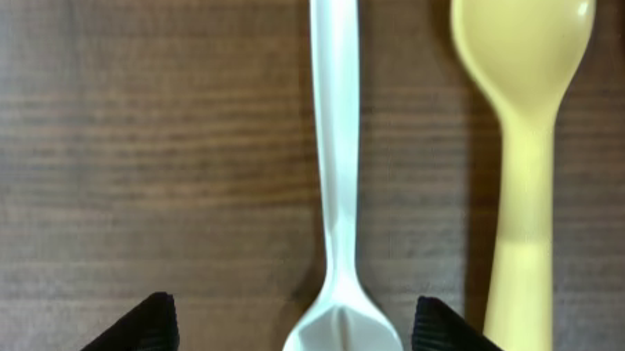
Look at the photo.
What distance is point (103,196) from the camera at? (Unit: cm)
about 11.7 cm
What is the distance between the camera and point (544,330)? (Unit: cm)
about 13.7 cm
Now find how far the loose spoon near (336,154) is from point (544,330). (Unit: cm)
about 8.3 cm
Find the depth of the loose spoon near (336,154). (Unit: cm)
about 11.8 cm
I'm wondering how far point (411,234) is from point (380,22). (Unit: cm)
about 5.8 cm
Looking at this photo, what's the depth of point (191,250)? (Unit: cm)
about 12.4 cm
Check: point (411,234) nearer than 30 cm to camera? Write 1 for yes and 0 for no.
1
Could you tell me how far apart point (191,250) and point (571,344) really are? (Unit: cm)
about 12.0 cm
